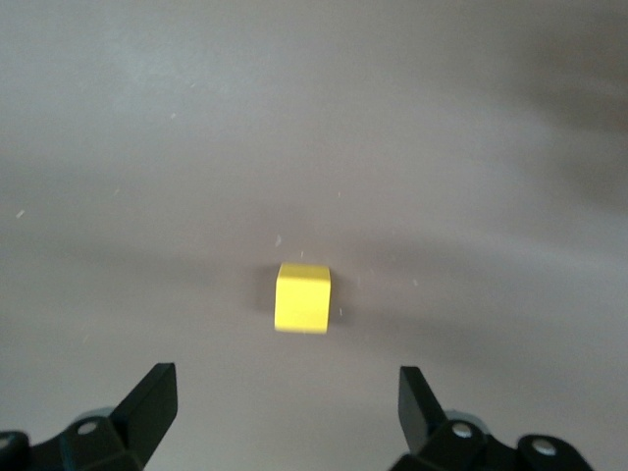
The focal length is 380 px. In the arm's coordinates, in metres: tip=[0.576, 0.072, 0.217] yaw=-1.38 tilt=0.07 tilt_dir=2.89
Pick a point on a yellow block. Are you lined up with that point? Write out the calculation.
Yellow block: at (302, 297)
Where the gripper would land: (309, 256)
Gap right in the picture ≈ -0.005 m
Gap up in the picture ≈ -0.028 m
Picture right, in the arm's axes = (cos(yaw), sin(yaw)) = (cos(-1.38), sin(-1.38)) = (0.190, -0.982)
Picture up, in the arm's axes = (-sin(yaw), cos(yaw)) = (0.982, 0.190)
Move = gap right · picture right + gap up · picture up = -0.005 · (0.190, -0.982) + (-0.028) · (0.982, 0.190) = (-0.028, 0.000) m
New position = tip + move = (0.576, 0.072) + (-0.028, 0.000) = (0.548, 0.072) m
Length of the move = √((-0.028)² + 0.000²) = 0.028 m
Lined up (within 0.02 m)? 0.028 ≥ 0.02, so no
